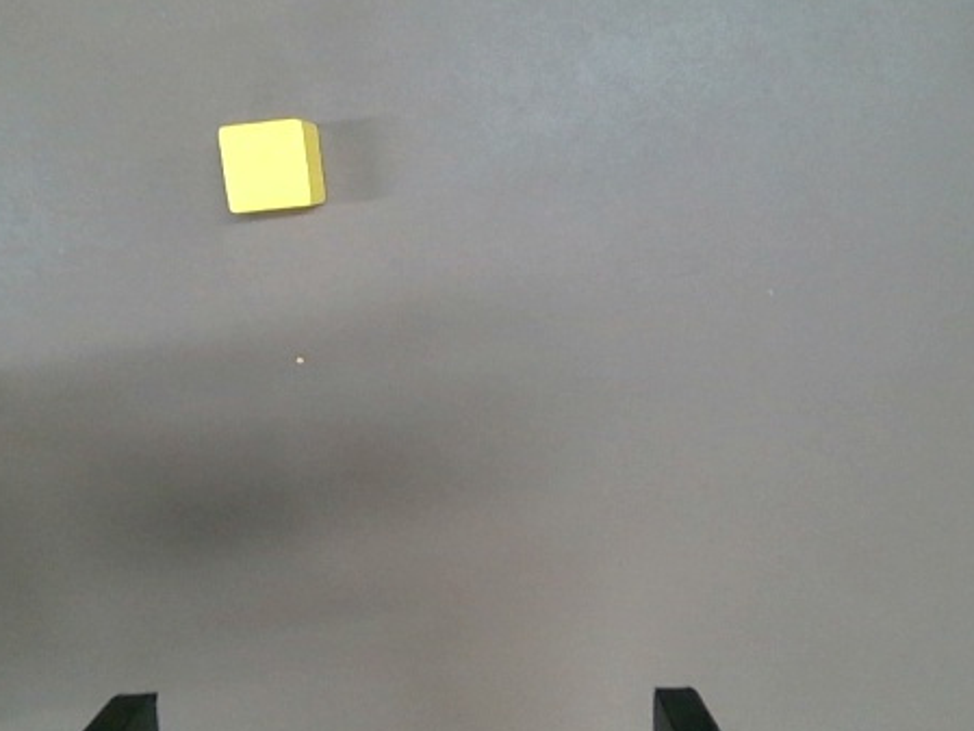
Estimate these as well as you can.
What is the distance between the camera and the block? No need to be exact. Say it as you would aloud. Forty-eight centimetres
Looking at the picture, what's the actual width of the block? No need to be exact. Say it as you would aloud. Five centimetres
